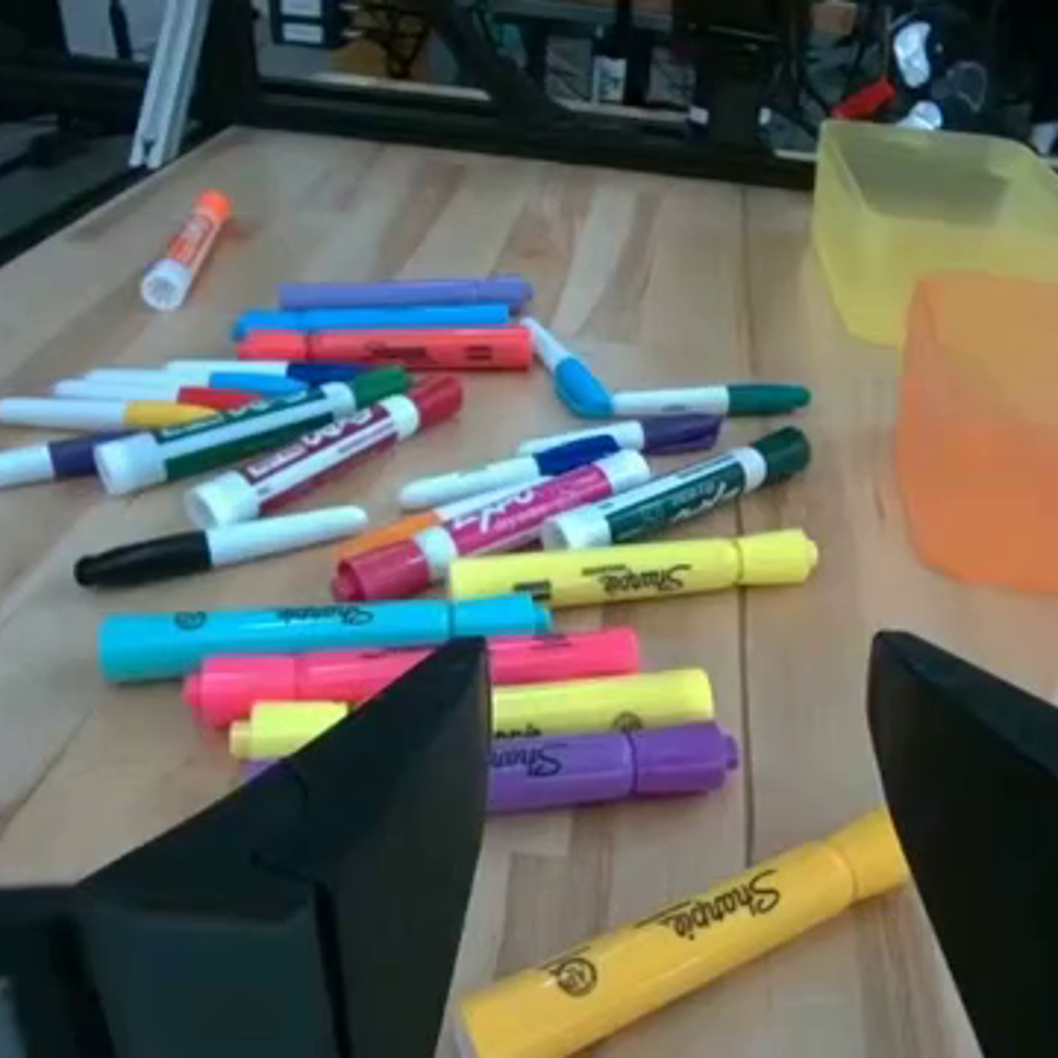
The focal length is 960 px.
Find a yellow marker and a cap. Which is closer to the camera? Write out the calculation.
Yellow marker: pixel (551, 1009), depth ~ 18.5 cm
Cap: pixel (683, 753), depth ~ 24.4 cm
Compare the depths: 18.5 < 24.4
Answer: yellow marker
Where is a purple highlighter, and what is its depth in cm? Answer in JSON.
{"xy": [506, 289], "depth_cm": 46.6}
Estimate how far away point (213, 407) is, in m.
0.37
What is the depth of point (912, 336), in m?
0.39
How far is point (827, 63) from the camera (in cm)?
66.4
